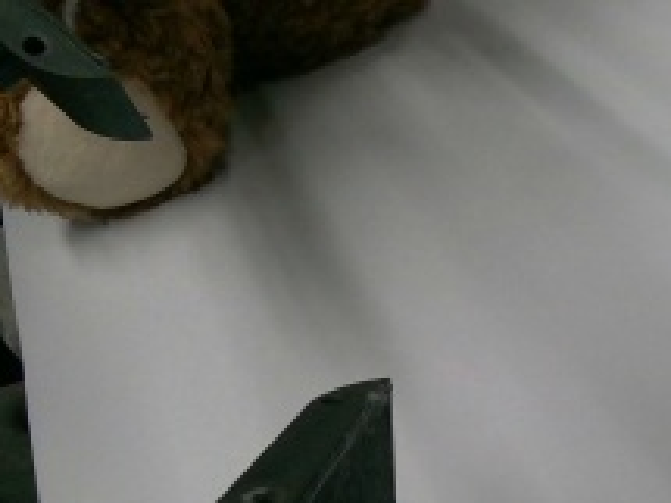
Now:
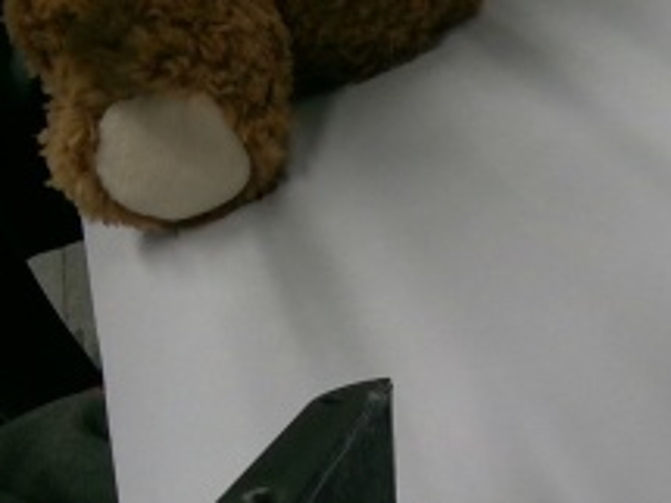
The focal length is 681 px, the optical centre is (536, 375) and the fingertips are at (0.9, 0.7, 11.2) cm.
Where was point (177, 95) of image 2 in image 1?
[108, 79]
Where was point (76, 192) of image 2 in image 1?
out of view
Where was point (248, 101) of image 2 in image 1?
[184, 88]
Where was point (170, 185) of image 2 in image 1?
[99, 172]
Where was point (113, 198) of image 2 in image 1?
[36, 183]
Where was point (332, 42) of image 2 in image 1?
[274, 31]
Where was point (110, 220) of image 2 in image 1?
[32, 206]
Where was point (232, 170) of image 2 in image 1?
[167, 159]
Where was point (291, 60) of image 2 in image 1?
[231, 48]
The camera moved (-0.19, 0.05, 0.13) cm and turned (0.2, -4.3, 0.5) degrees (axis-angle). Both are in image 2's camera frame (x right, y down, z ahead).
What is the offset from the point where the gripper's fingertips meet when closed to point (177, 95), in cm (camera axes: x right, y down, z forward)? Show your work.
Match in image 1: (108, 79)
Lens distortion: small
Corrected for the turn = (108, 79) rotated by (-0.2, 4.3, -0.5) degrees = (174, 98)
Shift in x = 174 − 177 = -3 px, too small to triangulate
Depth by eye ≈ 22.1 cm
Right of the camera ≈ -11.8 cm
Down from the camera ≈ -9.2 cm
From the fingertips = (right, down, depth) − fingertips = (-11.8, -9.2, 22.1) − (0.9, 0.7, 11.2) = (-12.7, -9.9, 10.9) cm
Would the fingertips close on that exact spot? no
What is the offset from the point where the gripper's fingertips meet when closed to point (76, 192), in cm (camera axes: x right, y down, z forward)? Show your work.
Match in image 1: out of view, so can't triangulate
Depth by eye ≈ 22.6 cm
Right of the camera = (x − centre x) × depth / focal length = (76 − 536) × 22.6 / 681 = -15.3 cm
Down from the camera = (y − centre y) × depth / focal length = (192 − 375) × 22.6 / 681 = -6.1 cm
From the fingertips = (right, down, depth) − fingertips = (-15.3, -6.1, 22.6) − (0.9, 0.7, 11.2) = (-16.2, -6.8, 11.4) cm
Would the fingertips close on that exact spot? no
